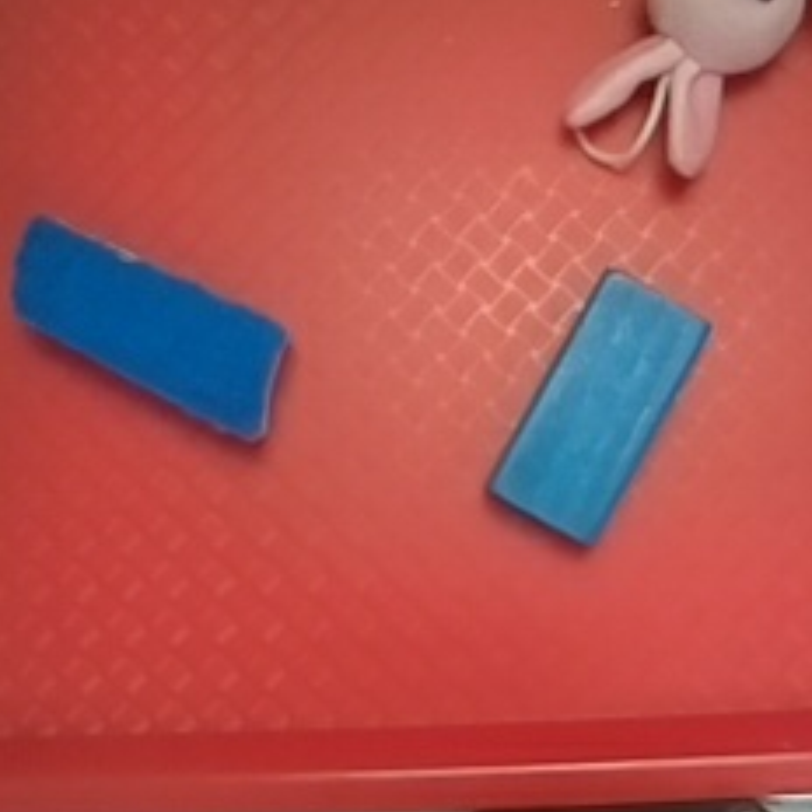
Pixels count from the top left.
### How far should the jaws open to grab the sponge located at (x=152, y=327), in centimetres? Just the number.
2.9

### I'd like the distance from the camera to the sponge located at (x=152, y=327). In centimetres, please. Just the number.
27.7

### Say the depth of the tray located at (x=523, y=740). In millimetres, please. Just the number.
275

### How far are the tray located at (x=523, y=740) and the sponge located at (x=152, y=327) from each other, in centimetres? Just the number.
13.3

